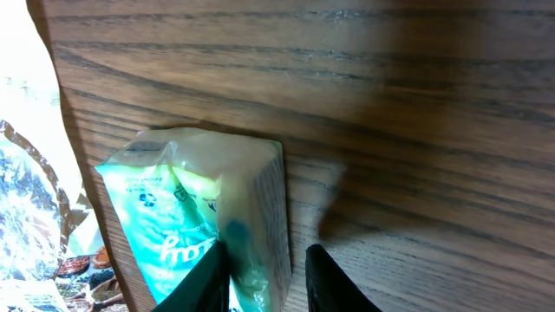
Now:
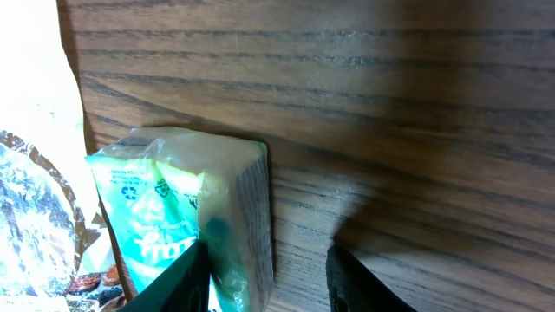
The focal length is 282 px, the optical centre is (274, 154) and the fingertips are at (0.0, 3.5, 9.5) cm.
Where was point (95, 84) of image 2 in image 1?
[69, 55]
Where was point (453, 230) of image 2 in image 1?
[444, 196]
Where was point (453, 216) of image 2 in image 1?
[444, 181]
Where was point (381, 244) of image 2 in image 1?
[373, 215]
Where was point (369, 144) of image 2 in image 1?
[357, 107]
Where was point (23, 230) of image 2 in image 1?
[5, 213]
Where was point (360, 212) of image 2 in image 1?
[350, 182]
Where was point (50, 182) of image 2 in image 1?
[29, 162]
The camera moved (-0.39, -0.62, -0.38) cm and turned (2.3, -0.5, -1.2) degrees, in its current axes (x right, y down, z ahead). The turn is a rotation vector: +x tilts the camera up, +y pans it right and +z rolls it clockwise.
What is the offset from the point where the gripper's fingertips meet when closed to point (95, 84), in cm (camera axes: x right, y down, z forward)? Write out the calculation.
In image 1: (69, 55)
Lens distortion: small
With the camera's turn undone = (69, 55) rotated by (-2.3, 0.5, 1.2) degrees = (77, 64)
Shift in y = 64 − 84 = -20 px
Pixels from centre = 64 − 154 = -90 px
Depth = (focal length × move down − pixels from centre × move ahead) / shift = (282 × (-0.62) − (-90) × (-0.38)) / (-20) = (-174.84 − 34.2) / (-20) = -209.04 / (-20) = 10.5 cm
Right of the camera = (x − centre x) × depth / focal length = (95 − 274) × 10.5 / 282 = -6.7 cm
Down from the camera = (y − centre y) × depth / focal length = (84 − 154) × 10.5 / 282 = -2.6 cm
Offset = (right, down, depth) − fingertips = (-6.7, -2.6, 10.5) − (0.0, 3.5, 9.5) = (-6.7, -6.1, 1.0) cm
Between the fingers? no
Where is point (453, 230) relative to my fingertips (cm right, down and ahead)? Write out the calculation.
In image 1: (444, 196)
Lens distortion: small
With the camera's turn undone = (444, 196) rotated by (-2.3, 0.5, 1.2) degrees = (448, 212)
Shift in y = 212 − 230 = -18 px
Pixels from centre = 212 − 154 = 58 px
Depth = (focal length × move down − pixels from centre × move ahead) / shift = (282 × (-0.62) − 58 × (-0.38)) / (-18) = (-174.84 − (-22.04)) / (-18) = -152.8 / (-18) = 8.5 cm
Right of the camera = (x − centre x) × depth / focal length = (453 − 274) × 8.5 / 282 = 5.4 cm
Down from the camera = (y − centre y) × depth / focal length = (230 − 154) × 8.5 / 282 = 2.3 cm
Offset = (right, down, depth) − fingertips = (5.4, 2.3, 8.5) − (0.0, 3.5, 9.5) = (5.4, -1.2, -1.0) cm
Between the fingers? no
